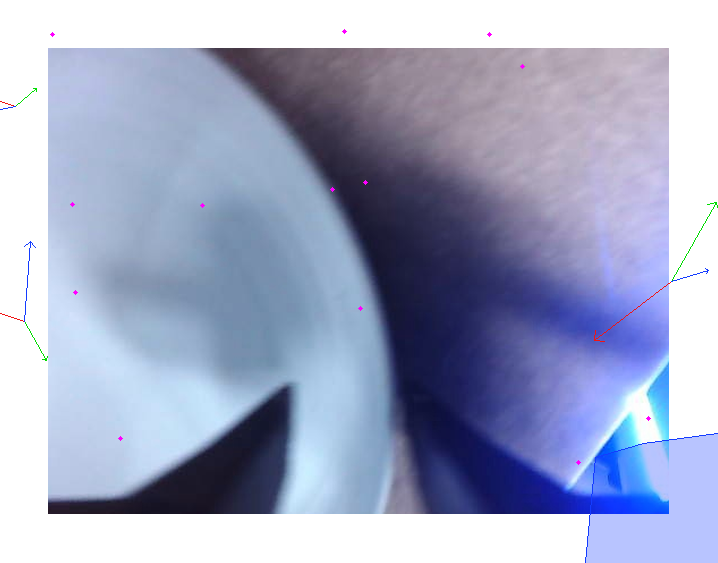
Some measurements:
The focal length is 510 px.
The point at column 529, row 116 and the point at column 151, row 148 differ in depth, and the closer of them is the point at column 529, row 116.
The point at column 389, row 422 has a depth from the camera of 13.1 centimetres.
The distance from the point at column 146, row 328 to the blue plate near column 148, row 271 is 1.7 centimetres.
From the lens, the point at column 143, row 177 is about 13.9 centimetres away.
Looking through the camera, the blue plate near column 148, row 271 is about 14.5 centimetres away.
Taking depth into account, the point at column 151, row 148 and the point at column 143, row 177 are 0.8 centimetres apart.
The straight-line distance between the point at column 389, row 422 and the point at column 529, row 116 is 8.0 centimetres.
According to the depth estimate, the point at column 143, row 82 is 13.3 centimetres from the camera.
